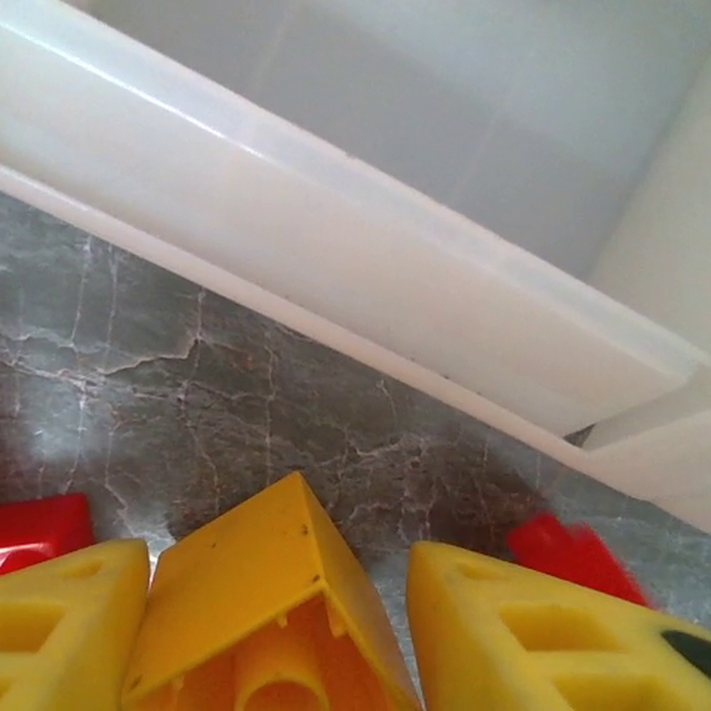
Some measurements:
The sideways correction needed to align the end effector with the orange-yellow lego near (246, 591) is 5 millimeters to the left.
